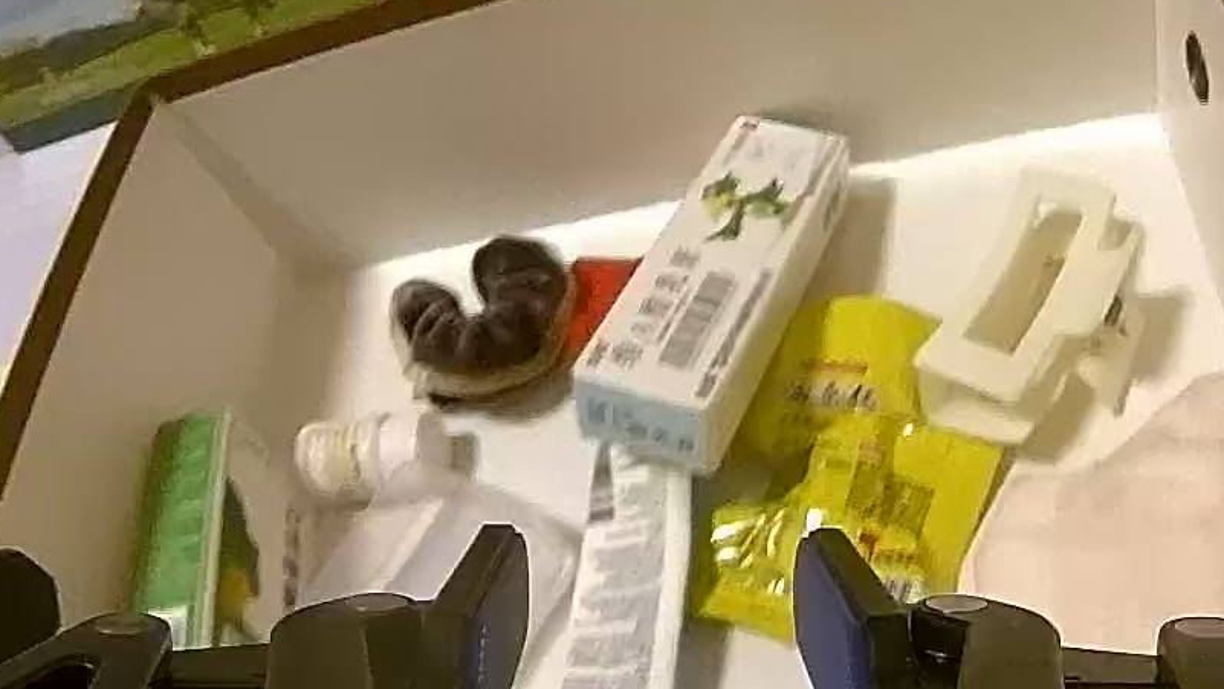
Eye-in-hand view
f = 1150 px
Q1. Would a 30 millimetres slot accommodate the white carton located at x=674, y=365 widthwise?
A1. no

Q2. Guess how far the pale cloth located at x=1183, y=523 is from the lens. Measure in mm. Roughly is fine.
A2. 229

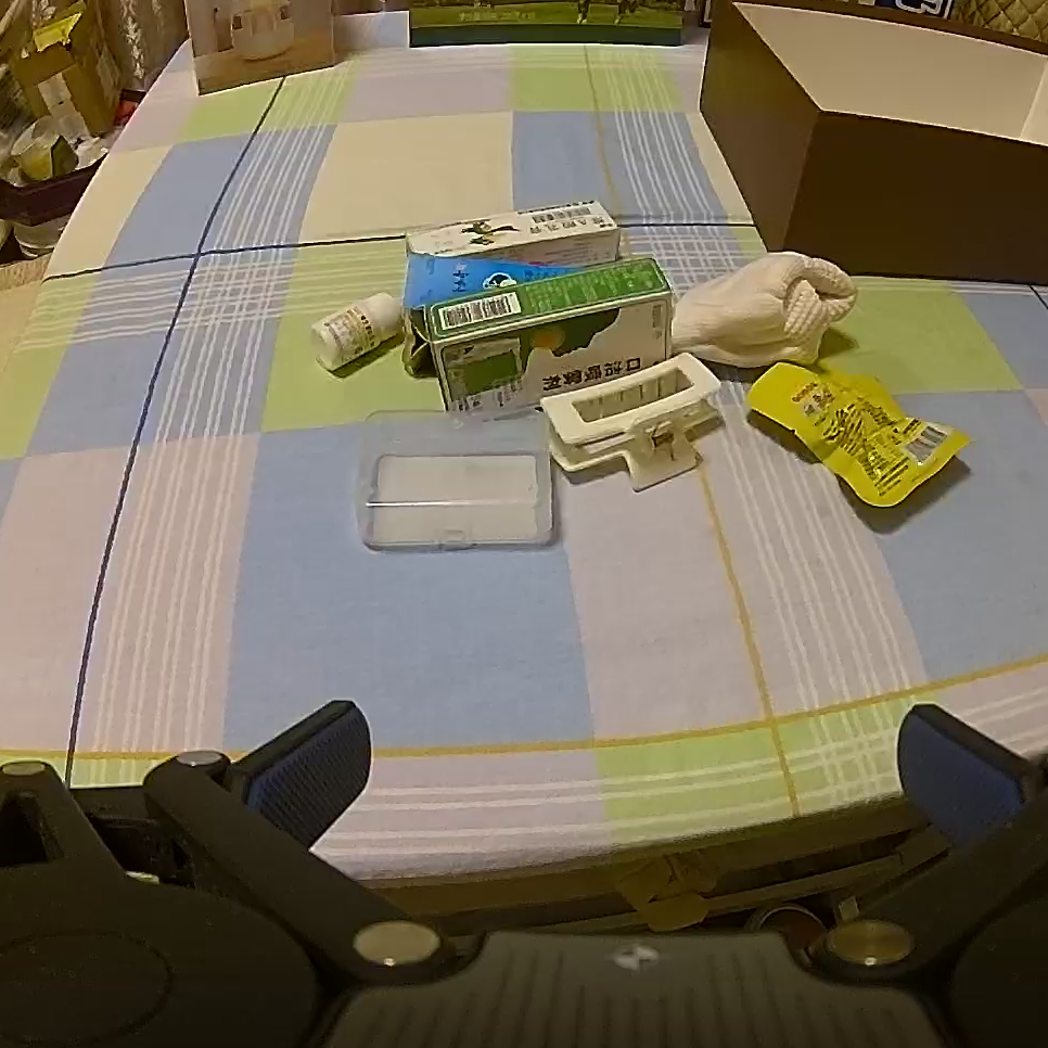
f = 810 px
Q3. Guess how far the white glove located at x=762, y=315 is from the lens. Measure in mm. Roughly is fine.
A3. 400

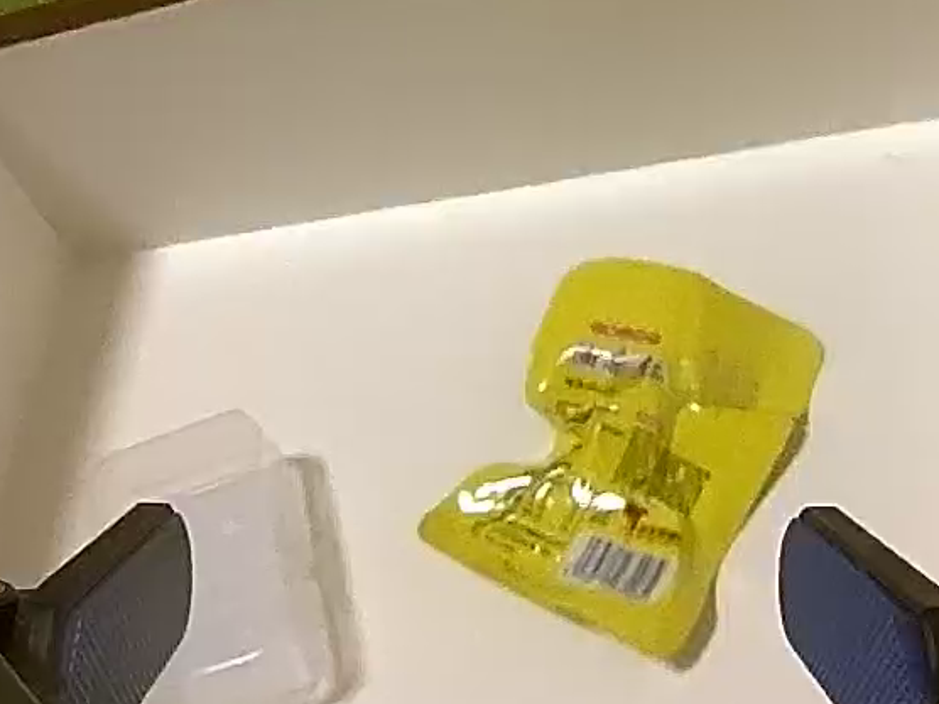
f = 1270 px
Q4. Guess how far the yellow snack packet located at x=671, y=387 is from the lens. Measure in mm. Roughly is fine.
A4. 341

